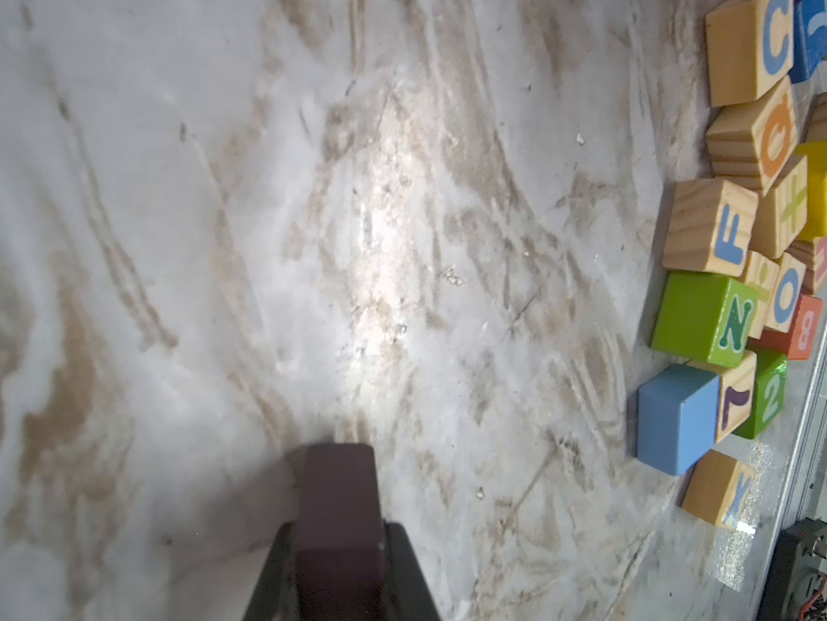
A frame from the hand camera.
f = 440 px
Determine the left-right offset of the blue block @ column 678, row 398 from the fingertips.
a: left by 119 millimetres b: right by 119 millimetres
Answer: b: right by 119 millimetres
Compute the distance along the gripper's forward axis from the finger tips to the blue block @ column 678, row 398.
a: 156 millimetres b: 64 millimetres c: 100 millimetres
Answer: b: 64 millimetres
